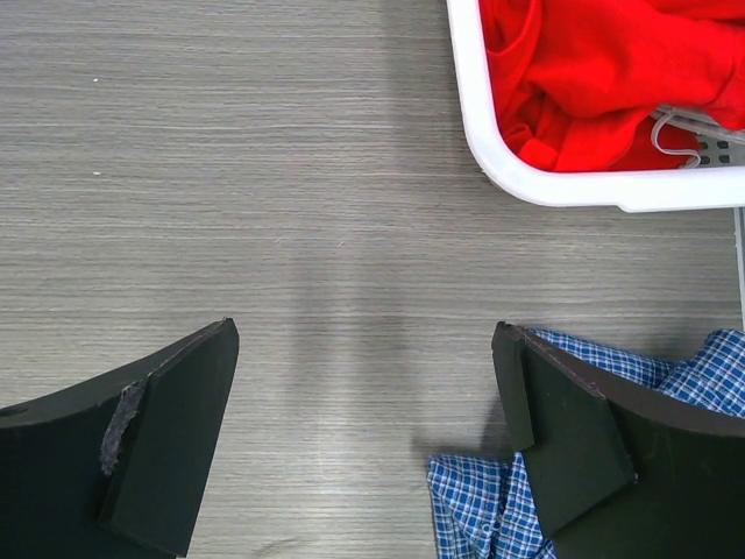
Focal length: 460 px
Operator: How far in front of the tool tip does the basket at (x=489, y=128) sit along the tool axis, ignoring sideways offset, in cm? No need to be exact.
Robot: The basket at (x=489, y=128): 9 cm.
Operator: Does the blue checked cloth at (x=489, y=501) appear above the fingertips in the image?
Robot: No.
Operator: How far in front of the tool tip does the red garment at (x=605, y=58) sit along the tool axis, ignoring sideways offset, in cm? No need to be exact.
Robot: The red garment at (x=605, y=58): 12 cm.
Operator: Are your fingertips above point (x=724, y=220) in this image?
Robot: No.
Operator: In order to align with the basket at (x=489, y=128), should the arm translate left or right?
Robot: Looks like right.
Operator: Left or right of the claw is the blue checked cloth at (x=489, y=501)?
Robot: For the blue checked cloth at (x=489, y=501), it's right.
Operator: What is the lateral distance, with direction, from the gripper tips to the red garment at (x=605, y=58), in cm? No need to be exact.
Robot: Just about 10 cm right.
